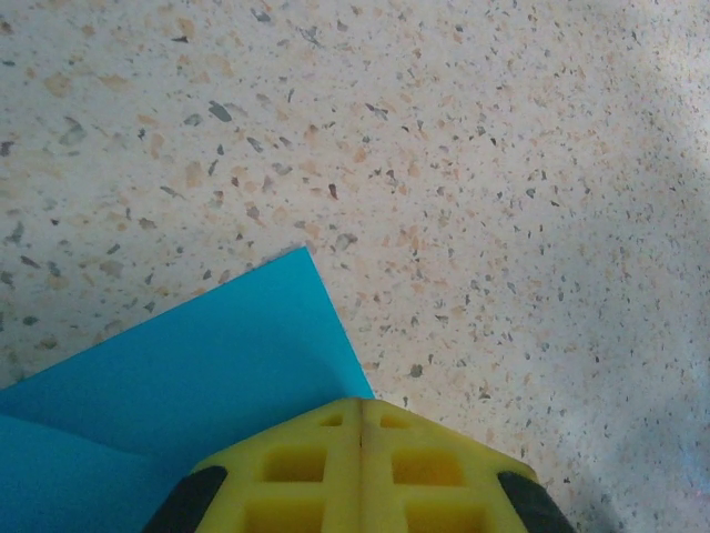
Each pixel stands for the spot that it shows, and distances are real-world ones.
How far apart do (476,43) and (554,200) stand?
0.056m

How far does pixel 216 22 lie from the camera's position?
91 mm

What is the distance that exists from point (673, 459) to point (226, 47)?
20.4cm

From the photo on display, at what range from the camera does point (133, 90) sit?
8.1 centimetres

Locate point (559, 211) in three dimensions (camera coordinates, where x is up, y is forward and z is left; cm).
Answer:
(1.8, 14.4, -6.9)

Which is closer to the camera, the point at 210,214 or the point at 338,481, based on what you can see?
the point at 338,481

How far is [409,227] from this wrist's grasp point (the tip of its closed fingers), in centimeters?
4.9

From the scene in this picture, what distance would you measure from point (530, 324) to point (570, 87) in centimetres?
9.1

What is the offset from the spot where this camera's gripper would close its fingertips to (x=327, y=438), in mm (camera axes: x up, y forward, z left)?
(5, -20, 6)

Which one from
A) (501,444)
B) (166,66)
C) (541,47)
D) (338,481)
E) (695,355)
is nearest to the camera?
(338,481)

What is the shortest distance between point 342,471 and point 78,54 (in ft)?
0.279

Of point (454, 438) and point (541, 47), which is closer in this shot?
point (454, 438)

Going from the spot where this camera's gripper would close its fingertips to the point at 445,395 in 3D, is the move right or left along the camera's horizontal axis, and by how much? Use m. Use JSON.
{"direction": "right", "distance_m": 0.022}

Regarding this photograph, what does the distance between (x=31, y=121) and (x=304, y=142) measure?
0.051m

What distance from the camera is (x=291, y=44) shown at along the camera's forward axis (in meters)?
0.100

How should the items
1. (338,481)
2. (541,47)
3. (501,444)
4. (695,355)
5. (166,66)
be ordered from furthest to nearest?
(695,355) → (541,47) → (501,444) → (166,66) → (338,481)

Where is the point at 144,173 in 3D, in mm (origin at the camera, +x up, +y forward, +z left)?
(17, 81, 40)

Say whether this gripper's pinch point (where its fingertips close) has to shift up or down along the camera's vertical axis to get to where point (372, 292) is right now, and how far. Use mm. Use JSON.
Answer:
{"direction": "up", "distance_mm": 28}

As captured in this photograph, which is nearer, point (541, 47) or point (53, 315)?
point (53, 315)

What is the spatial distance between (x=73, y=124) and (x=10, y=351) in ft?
0.130

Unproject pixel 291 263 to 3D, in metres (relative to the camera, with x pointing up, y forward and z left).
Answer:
(0.000, 0.094, 0.014)

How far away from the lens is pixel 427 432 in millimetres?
75

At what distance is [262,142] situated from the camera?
0.093m

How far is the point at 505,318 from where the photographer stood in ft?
0.411

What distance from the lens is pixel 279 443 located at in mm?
72

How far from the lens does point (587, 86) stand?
0.533ft

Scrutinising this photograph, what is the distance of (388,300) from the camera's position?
0.346 ft
